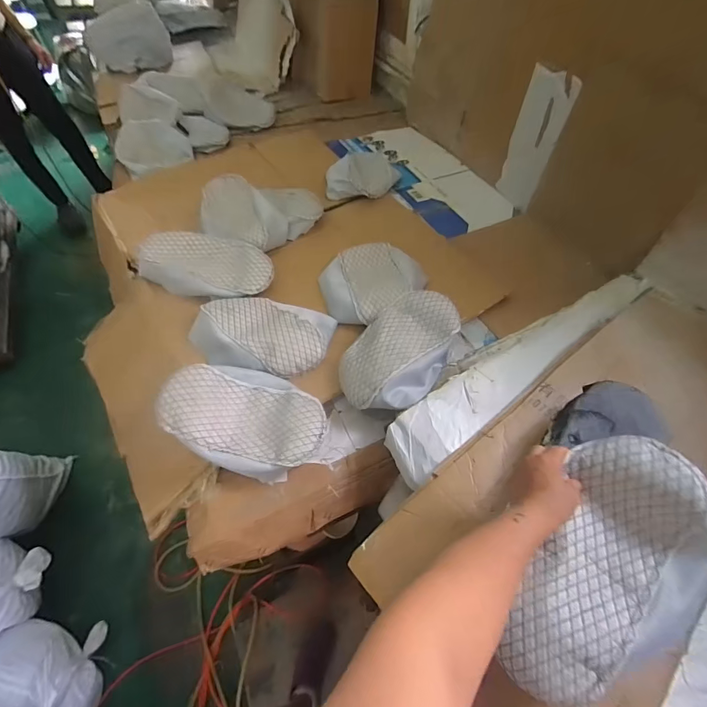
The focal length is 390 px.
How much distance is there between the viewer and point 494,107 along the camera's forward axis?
1.190 metres

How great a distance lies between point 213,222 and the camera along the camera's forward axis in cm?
111.2

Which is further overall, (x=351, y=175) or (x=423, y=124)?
(x=423, y=124)

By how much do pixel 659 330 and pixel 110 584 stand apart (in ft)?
6.034

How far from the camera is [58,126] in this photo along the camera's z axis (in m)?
2.152

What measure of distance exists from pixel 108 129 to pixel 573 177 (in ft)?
5.425

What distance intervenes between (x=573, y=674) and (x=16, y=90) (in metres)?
2.873

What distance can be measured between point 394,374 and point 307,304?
61.3cm

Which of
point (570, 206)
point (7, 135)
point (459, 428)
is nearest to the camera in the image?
point (459, 428)

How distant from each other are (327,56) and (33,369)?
5.560 ft

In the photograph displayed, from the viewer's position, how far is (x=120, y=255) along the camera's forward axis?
44.53 inches

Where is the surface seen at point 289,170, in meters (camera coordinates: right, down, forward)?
(-0.209, -0.605, 1.334)

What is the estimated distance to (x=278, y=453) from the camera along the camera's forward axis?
72.2 centimetres

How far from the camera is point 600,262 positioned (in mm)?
1006

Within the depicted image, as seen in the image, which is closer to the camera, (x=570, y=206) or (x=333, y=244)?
(x=570, y=206)

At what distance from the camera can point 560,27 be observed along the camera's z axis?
3.126 feet

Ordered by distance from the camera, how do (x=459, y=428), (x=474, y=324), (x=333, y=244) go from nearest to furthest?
(x=459, y=428), (x=474, y=324), (x=333, y=244)

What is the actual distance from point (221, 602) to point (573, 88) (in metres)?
1.756

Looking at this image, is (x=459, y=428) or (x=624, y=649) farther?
(x=459, y=428)

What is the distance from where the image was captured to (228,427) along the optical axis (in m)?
0.753

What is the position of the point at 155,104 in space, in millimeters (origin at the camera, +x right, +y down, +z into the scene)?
(-738, -929, 1540)

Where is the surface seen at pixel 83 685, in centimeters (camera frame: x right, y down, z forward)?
(-71.3, 88.4, 105.3)

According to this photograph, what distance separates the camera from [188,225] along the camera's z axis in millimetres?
1188
